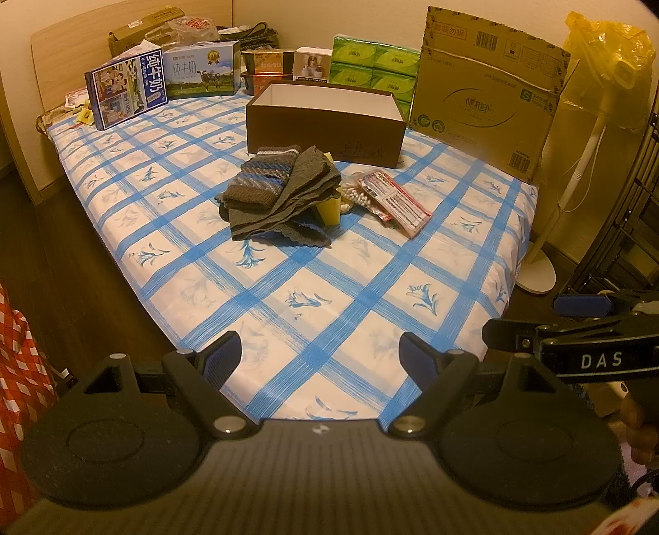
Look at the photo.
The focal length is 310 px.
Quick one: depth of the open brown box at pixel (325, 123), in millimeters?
The depth is 594 mm.
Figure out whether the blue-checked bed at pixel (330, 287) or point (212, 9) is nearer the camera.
It looks like the blue-checked bed at pixel (330, 287) is nearer.
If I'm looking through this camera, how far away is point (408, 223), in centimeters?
Somewhere near 50.8 cm.
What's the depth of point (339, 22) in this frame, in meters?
I'd say 1.231 m.
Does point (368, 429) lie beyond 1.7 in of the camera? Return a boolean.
true
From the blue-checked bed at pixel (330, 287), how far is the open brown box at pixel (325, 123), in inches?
It's about 14.5 in.
